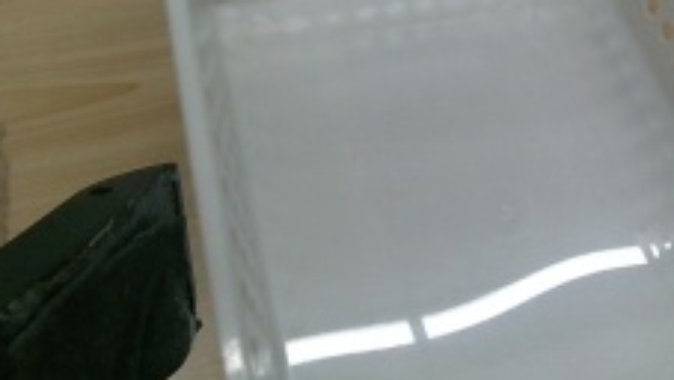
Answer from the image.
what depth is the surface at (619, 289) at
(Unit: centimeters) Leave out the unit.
23.6

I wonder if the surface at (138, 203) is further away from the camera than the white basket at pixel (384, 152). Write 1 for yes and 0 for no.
0

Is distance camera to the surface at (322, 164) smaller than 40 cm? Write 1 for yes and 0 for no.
1

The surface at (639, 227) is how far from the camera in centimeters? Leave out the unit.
24.8

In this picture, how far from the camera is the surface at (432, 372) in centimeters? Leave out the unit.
22.4

